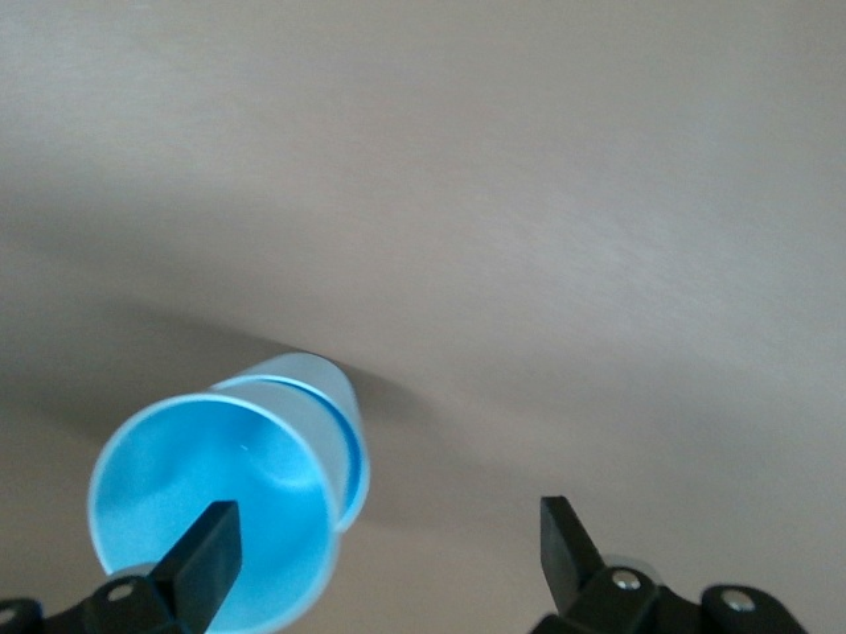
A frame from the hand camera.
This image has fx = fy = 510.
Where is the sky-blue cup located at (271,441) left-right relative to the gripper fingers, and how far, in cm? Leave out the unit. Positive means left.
6.8
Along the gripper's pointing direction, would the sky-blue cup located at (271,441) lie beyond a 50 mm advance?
yes
